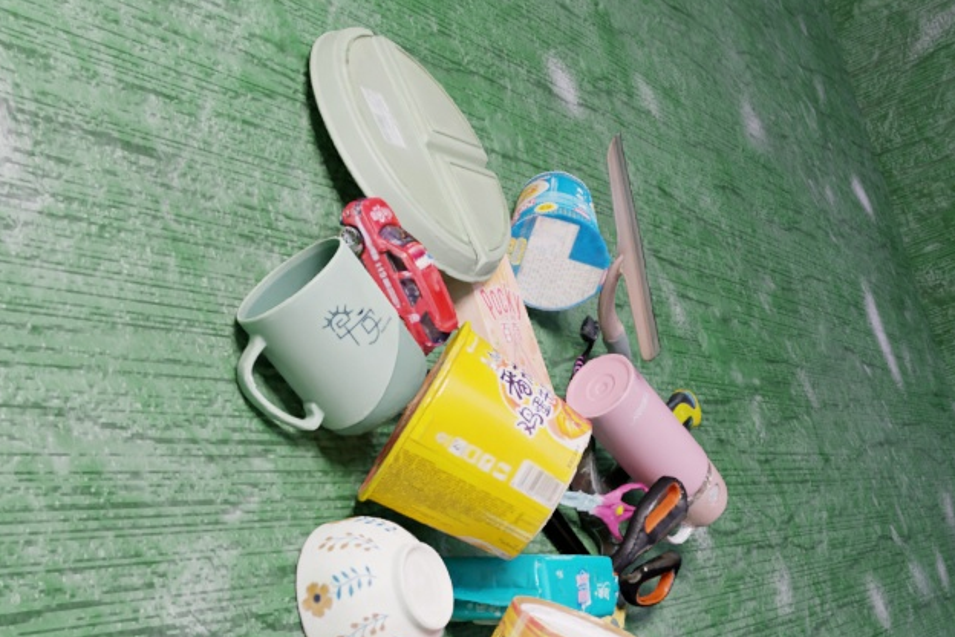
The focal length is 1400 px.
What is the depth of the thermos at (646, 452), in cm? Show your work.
Edge pixels: (583, 365), (714, 521)
Physical size across the view ~ 17.9 cm
Size in pixels = sqrt((714 - 583)**2 + (521 - 365)**2) = 204 px
Depth = focal length * physical size / size in pixels = 1400 * 17.9 / 204 = 122.8 cm
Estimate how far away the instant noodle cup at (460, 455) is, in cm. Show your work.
Edge pixels: (471, 325), (362, 501)
Physical size across the view ~ 13.7 cm
Size in pixels = sqrt((471 - 362)**2 + (501 - 325)**2) = 207 px
Depth = focal length * physical size / size in pixels = 1400 * 13.7 / 207 = 92.7 cm
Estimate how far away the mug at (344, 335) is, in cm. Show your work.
Edge pixels: (267, 274), (376, 428)
Physical size across the view ~ 12.0 cm
Size in pixels = sqrt((376 - 267)**2 + (428 - 274)**2) = 189 px
Depth = focal length * physical size / size in pixels = 1400 * 12.0 / 189 = 88.9 cm
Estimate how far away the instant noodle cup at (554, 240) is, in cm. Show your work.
Edge pixels: (560, 170), (560, 311)
Physical size across the view ~ 12.6 cm
Size in pixels = 311 - 170 = 141 px
Depth = focal length * physical size / size in pixels = 1400 * 12.6 / 141 = 125.1 cm
